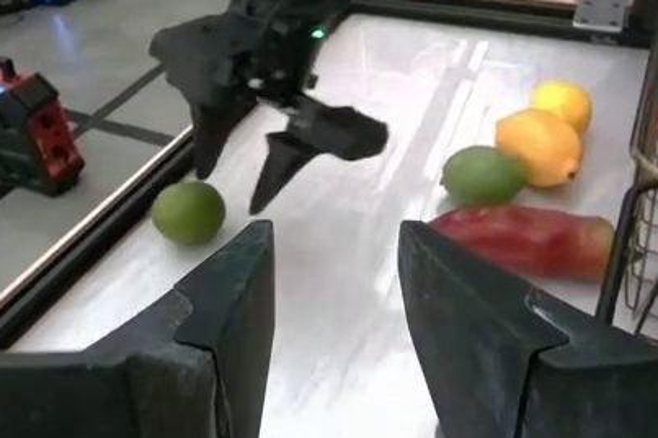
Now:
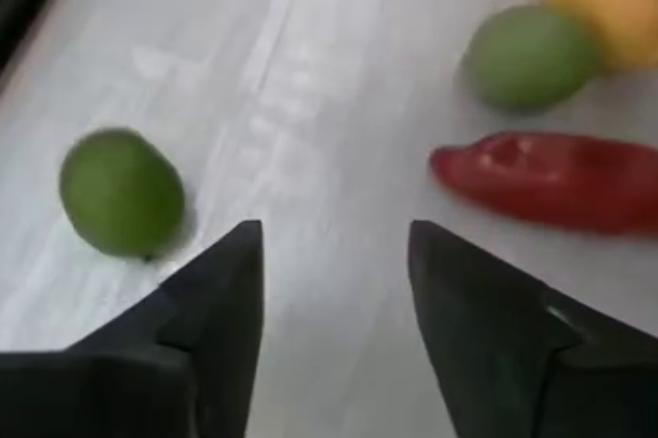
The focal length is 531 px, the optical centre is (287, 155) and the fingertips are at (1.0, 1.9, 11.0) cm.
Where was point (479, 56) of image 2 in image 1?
[447, 170]
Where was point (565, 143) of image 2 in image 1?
[504, 208]
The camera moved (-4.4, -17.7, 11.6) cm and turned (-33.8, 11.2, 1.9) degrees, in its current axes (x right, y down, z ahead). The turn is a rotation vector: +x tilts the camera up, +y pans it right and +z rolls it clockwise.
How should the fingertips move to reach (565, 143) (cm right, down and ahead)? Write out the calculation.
In image 1: (504, 208)
Lens distortion: small
Without the rotation = (504, 208) rotated by (33.8, -11.2, -1.9) degrees = (403, -129)
Parallax in y = -129 − 143 = -272 px
Pixels from centre = -129 − 155 = -284 px
Depth = (focal length × move down − pixels from centre × move ahead) ÷ parallax = (531 × (-17.7) − (-284) × 11.6) ÷ (-272) = (-9398.7 − (-3294.4)) ÷ (-272) = -6104.3 ÷ (-272) = 22.4 cm
Right of the camera = (x − centre x) × depth ÷ focal length = (565 − 287) × 22.4 ÷ 531 = 11.7 cm
Down from the camera = (y − centre y) × depth ÷ focal length = (143 − 155) × 22.4 ÷ 531 = -0.5 cm
From the fingertips = (right, down, depth) − fingertips = (11.7, -0.5, 22.4) − (1.0, 1.9, 11.0) = (10.7, -2.4, 11.4) cm
If I closed now, would that point be between the fingertips? no
